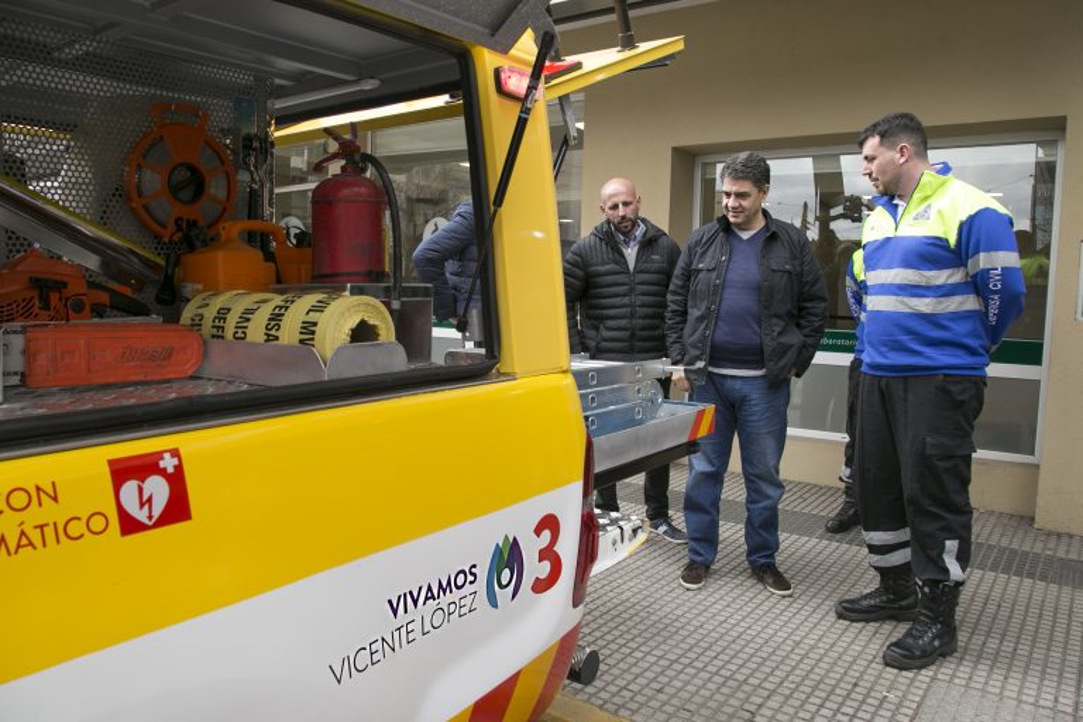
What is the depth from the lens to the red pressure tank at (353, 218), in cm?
197.9
